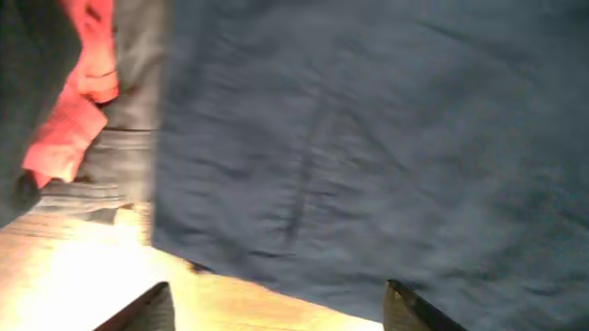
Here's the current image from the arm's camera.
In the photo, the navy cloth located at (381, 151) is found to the right of the gripper.
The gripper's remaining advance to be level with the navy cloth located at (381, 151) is 148 mm.
